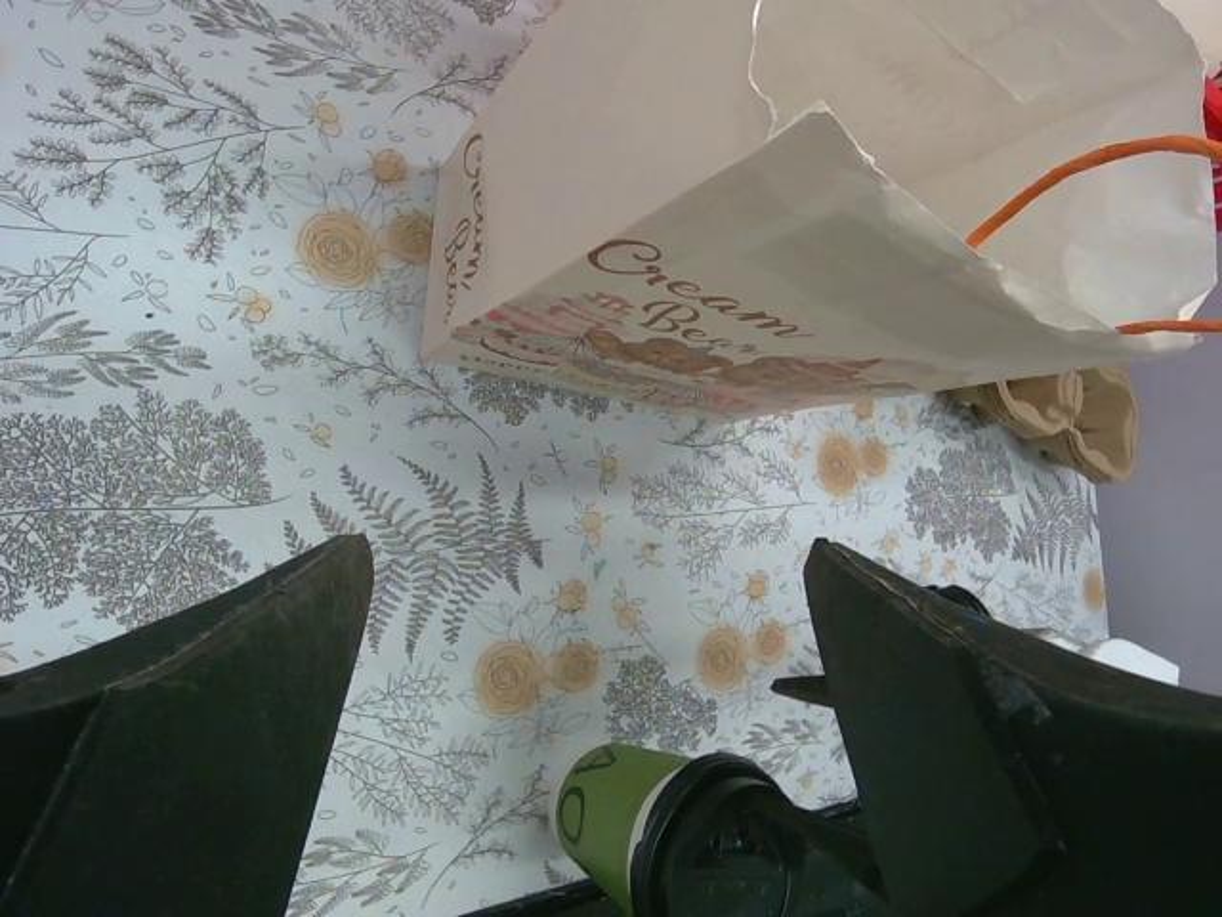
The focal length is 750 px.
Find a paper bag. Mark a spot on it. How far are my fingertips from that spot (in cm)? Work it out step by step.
Where the fingertips would meet: at (589, 556), depth ~ 14.9 cm
Paper bag: at (711, 205), depth ~ 20.3 cm
Forward = object depth - fingertip depth = 20.3 - 14.9 = 5.4 cm
Right of the fingertips ~ 3.3 cm
Down from the fingertips ~ -8.9 cm
Distance = sqrt(forward**2 + right**2 + down**2) = sqrt(5.4**2 + 3.3**2 + (-8.9)**2) = 10.9 cm
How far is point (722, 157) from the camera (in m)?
0.189
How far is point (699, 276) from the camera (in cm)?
24.2
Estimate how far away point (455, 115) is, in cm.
41.5
